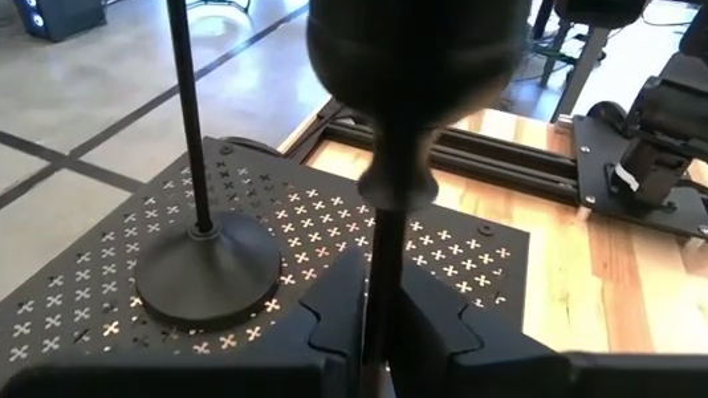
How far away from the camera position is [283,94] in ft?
7.803

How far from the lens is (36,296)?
19.0 cm

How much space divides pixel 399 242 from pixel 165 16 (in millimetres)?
3668

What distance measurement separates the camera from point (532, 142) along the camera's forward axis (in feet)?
1.955

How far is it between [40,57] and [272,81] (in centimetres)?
144.0

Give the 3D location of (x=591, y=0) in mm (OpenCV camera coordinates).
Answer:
(111, -93, 204)

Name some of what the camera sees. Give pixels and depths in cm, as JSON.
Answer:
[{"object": "black candle stick holder", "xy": [416, 32], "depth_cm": 5.7}]

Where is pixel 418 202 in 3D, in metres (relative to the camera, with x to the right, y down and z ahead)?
(0.011, 0.001, 0.074)

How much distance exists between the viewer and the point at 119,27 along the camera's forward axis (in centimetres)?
292.9

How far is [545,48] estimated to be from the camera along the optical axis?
8.653 feet

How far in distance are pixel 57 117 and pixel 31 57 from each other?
819 mm

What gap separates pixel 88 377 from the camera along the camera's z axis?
0.111 feet

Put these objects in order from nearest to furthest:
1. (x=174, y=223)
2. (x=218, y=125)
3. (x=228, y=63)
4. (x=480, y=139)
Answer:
(x=174, y=223) < (x=480, y=139) < (x=218, y=125) < (x=228, y=63)

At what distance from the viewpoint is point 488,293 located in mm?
218

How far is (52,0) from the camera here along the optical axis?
255.1cm

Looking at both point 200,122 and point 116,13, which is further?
point 116,13

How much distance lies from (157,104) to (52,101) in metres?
0.534

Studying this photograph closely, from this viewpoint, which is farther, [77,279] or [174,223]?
[174,223]
